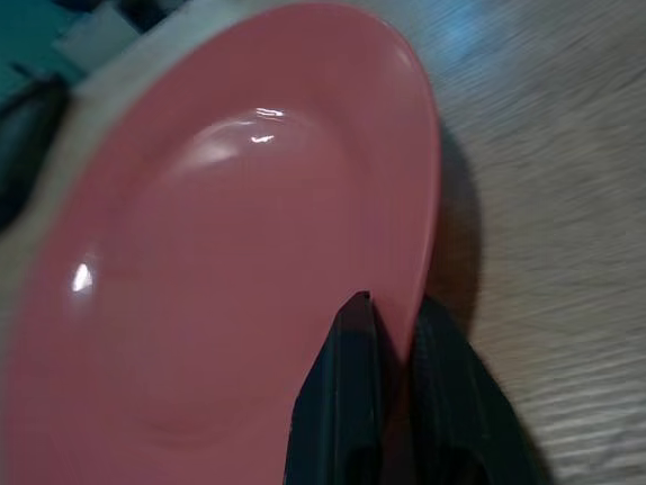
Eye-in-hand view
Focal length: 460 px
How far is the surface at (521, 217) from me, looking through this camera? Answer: Measured from the camera, the surface at (521, 217) is 4.5 inches away.
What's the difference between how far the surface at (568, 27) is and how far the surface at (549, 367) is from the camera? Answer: Seen from the camera, the surface at (568, 27) lies further off than the surface at (549, 367) by about 1.5 inches.
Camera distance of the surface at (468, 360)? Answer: The surface at (468, 360) lies at roughly 3.0 inches from the camera.
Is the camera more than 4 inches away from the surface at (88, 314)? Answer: Yes
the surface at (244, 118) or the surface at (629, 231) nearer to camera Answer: From the camera's viewpoint, the closer of the surface at (244, 118) and the surface at (629, 231) is the surface at (629, 231).
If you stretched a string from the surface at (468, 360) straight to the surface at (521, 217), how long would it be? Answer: The surface at (521, 217) lies at a distance from the surface at (468, 360) of about 2.1 inches.
